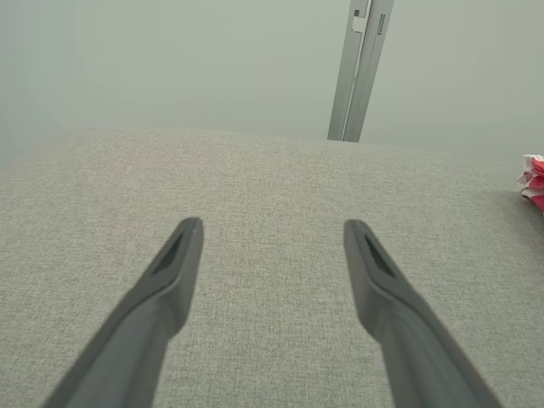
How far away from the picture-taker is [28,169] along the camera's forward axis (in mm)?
364

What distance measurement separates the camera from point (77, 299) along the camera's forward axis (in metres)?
0.218

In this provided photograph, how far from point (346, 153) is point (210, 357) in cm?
30.9

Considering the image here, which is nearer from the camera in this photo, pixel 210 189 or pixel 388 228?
pixel 388 228

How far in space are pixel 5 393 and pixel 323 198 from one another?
0.877 ft

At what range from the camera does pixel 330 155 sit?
42.0cm

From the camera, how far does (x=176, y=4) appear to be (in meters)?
0.661

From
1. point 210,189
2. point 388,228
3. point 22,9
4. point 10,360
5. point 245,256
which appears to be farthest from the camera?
point 22,9

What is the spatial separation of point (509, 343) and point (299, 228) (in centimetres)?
16.0

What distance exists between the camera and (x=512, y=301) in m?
0.243

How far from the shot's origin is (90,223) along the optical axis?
0.280 m

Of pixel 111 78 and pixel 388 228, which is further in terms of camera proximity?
pixel 111 78

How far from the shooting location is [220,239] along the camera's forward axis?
0.273 metres

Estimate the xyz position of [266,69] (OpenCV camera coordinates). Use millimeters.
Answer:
(-10, -277, 720)

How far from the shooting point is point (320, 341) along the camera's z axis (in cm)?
20.8

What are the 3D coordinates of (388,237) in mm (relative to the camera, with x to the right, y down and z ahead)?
(96, 27, 289)

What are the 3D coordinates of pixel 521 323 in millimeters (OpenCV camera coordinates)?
(165, 79, 228)

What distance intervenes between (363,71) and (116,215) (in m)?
0.599

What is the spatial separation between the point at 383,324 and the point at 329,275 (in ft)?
0.575

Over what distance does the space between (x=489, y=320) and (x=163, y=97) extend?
2.373ft

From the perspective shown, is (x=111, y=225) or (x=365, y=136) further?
(x=365, y=136)

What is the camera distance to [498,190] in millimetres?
375

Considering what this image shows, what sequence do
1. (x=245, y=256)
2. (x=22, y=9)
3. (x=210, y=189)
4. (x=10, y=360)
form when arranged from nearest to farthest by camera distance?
(x=10, y=360), (x=245, y=256), (x=210, y=189), (x=22, y=9)
